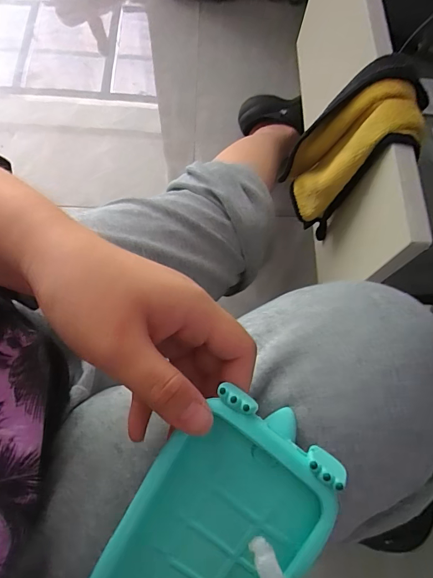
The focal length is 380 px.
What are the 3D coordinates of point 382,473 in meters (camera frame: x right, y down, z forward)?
(0.090, 0.099, 0.210)

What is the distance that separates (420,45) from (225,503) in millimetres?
683

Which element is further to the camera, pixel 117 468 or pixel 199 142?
pixel 199 142

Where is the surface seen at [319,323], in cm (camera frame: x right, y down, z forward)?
(6.2, 2.0, 23.2)

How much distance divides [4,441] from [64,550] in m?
0.068

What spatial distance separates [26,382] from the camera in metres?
0.239

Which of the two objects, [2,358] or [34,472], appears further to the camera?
[2,358]

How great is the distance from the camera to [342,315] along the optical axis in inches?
9.13

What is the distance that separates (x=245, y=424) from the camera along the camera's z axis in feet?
0.559

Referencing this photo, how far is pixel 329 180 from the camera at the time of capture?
390mm

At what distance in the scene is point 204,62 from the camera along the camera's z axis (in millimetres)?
954

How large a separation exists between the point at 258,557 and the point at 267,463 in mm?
39

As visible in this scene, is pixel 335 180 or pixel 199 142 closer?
pixel 335 180

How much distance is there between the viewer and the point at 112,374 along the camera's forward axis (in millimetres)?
165

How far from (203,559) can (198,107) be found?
0.928 m

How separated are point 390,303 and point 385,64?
22.8 centimetres

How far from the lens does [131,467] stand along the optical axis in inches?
8.79

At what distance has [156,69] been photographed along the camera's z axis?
3.116 ft

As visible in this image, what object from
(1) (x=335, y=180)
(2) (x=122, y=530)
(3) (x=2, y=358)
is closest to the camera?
(2) (x=122, y=530)

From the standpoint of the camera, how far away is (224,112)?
0.897 meters

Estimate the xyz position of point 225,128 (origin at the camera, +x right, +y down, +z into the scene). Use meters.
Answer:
(0.021, -0.371, 0.871)

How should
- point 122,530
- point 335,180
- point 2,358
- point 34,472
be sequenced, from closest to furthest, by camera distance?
point 122,530 < point 34,472 < point 2,358 < point 335,180

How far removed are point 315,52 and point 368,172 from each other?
2.593ft
